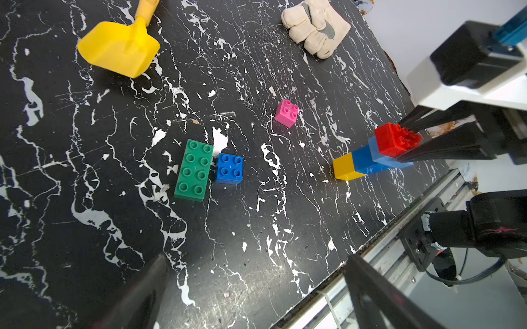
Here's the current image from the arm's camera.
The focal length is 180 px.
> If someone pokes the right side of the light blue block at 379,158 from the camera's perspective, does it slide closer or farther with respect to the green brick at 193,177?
closer
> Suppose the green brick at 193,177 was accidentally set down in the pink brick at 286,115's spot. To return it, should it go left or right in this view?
left
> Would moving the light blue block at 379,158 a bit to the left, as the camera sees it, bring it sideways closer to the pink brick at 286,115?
yes
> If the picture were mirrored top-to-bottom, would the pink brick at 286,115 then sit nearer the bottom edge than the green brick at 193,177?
yes
